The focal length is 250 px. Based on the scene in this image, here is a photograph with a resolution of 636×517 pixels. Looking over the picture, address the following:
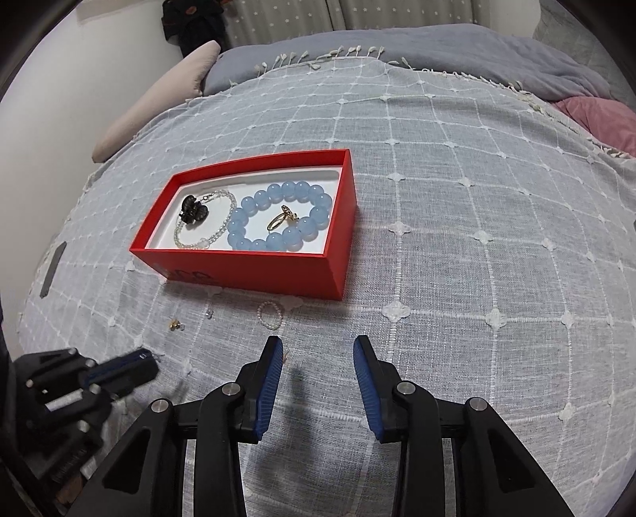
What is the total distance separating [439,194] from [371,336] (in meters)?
0.144

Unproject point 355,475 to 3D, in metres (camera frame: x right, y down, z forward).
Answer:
(0.021, 0.112, 0.107)

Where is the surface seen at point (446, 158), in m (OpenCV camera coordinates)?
(0.138, -0.131, 0.217)

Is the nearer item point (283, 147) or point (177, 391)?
point (177, 391)

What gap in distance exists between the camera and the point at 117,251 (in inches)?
10.36

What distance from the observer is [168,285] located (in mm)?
208

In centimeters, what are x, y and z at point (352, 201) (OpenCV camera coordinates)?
(2.6, -6.0, 18.1)

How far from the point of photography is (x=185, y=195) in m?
0.210

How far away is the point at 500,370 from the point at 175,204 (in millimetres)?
301

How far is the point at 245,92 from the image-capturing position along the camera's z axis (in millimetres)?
499

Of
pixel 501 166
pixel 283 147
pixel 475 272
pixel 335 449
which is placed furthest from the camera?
pixel 283 147

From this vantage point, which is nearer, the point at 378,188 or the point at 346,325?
the point at 346,325

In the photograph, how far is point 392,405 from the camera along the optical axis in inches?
2.80

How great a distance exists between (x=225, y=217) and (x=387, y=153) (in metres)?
0.182

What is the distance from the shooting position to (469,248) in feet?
0.532

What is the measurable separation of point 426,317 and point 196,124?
2.008ft

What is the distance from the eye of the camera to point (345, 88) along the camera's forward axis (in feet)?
1.216

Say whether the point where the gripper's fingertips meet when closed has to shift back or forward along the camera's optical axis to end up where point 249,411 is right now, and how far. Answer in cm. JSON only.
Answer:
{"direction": "back", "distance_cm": 6.1}

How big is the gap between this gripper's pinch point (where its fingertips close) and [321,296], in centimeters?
4.4

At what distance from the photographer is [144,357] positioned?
12.4cm

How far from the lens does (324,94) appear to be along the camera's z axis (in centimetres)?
36.9

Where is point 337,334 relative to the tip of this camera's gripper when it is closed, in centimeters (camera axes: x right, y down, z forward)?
(1.1, -0.2, 2.5)

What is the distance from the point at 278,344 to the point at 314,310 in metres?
0.057

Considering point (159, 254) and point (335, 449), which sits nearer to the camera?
point (335, 449)

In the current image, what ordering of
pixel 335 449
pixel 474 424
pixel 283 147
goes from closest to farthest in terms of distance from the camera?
pixel 474 424 < pixel 335 449 < pixel 283 147

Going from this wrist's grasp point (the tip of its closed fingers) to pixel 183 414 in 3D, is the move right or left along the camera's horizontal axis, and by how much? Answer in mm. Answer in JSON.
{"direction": "left", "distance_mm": 46}

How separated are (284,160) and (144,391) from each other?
0.227 m
